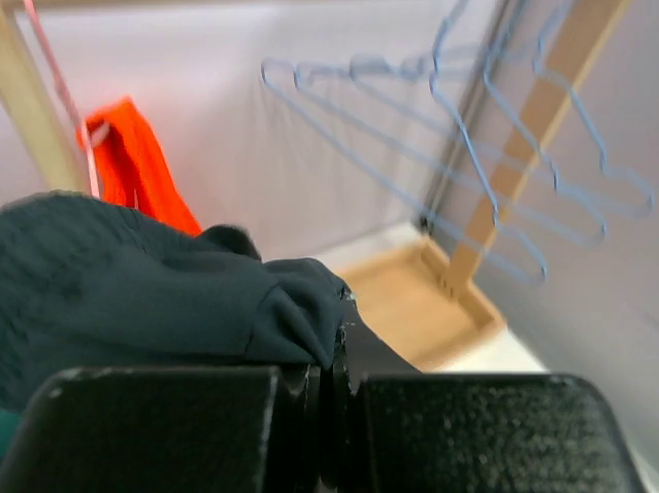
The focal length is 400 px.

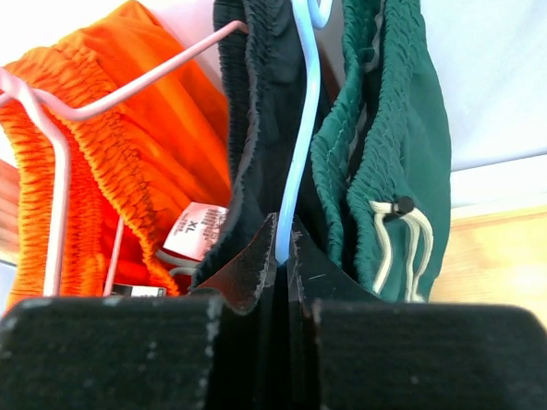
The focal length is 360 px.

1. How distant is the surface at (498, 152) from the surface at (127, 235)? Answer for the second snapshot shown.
Approx. 19.8 inches
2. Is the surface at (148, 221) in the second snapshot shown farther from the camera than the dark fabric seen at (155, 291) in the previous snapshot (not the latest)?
Yes
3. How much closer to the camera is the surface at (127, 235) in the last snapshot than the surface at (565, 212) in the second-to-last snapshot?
16.6 inches
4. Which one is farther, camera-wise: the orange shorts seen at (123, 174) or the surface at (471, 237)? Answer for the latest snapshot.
The surface at (471, 237)
